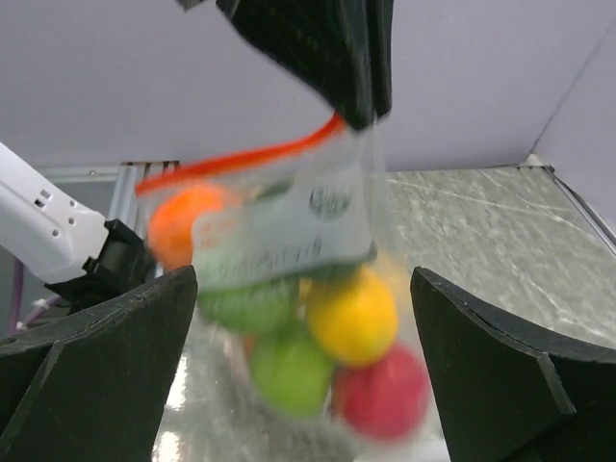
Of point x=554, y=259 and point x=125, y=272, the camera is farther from point x=554, y=259.
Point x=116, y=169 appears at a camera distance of 0.635 metres.
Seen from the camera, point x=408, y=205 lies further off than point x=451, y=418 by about 0.550 metres.
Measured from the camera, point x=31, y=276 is 0.493 metres away.
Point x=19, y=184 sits 0.296 metres from the camera.
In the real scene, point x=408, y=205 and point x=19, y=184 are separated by 0.534 metres, point to point.
